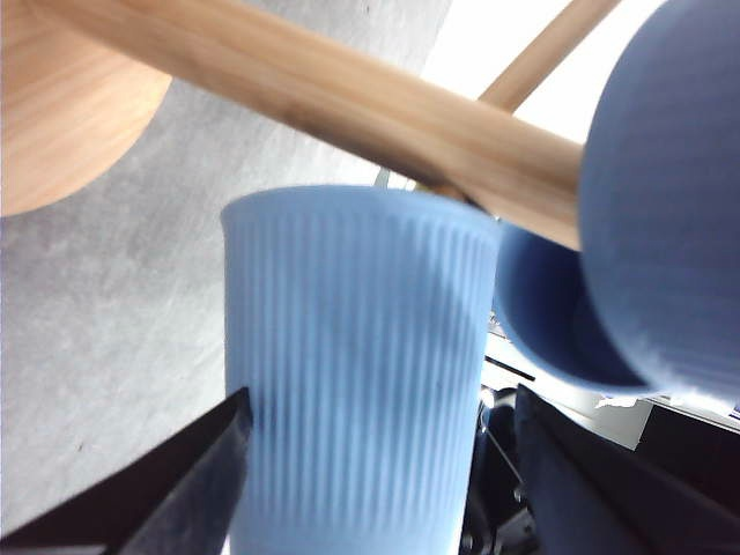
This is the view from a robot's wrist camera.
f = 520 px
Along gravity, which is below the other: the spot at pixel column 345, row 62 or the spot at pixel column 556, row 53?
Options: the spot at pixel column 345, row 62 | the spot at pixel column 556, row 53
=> the spot at pixel column 345, row 62
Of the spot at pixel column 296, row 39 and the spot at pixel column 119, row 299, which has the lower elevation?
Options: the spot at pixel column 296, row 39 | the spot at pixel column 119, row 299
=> the spot at pixel column 119, row 299
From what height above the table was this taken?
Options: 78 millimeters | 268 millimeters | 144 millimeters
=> 144 millimeters
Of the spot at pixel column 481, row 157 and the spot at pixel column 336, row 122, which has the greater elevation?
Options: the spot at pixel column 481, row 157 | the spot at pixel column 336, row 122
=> the spot at pixel column 481, row 157
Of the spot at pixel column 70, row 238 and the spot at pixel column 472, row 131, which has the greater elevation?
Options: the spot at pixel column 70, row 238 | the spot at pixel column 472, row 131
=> the spot at pixel column 472, row 131
